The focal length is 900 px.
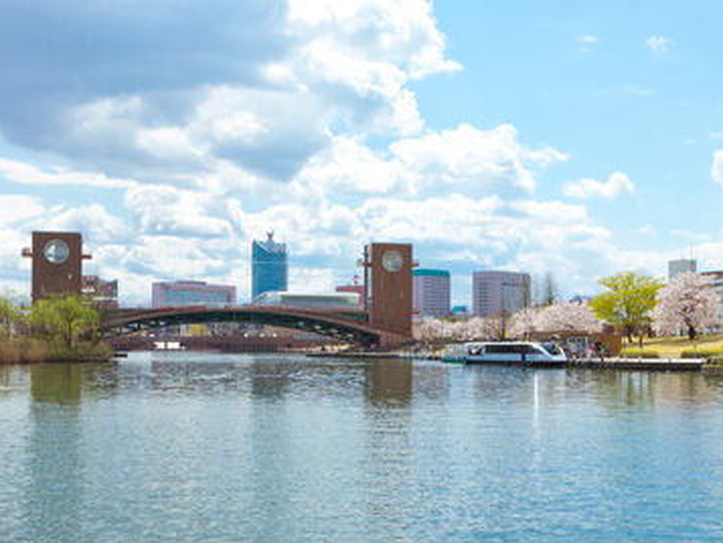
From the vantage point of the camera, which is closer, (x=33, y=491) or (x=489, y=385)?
(x=33, y=491)

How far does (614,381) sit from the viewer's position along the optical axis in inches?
2696

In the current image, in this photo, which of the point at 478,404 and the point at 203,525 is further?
the point at 478,404

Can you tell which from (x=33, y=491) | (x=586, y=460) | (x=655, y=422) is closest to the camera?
(x=33, y=491)

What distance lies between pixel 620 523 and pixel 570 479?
542 cm

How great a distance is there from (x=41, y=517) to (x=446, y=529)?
8069mm

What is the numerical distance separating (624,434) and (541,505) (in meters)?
14.6

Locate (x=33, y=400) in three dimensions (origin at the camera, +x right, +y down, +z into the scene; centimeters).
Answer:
(-1732, 686, 4818)

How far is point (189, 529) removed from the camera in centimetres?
1673

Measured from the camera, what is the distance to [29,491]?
2094 cm

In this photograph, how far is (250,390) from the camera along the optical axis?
61366mm

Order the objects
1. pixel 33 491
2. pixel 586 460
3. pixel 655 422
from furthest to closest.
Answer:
pixel 655 422 > pixel 586 460 > pixel 33 491

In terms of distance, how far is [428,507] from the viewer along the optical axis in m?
18.8

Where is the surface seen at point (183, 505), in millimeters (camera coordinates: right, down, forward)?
(-3786, 4998, 19137)

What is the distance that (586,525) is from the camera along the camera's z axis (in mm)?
16837

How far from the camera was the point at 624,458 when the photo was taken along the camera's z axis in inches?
1020

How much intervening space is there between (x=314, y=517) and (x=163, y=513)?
3120 millimetres

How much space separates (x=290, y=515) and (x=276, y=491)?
2.89 m

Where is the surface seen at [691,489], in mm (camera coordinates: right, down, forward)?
(7756, 5119, 20686)

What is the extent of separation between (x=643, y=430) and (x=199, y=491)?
19042 millimetres

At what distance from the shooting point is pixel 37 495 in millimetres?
20424

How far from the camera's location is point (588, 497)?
19.8 meters

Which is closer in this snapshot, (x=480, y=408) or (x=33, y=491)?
(x=33, y=491)
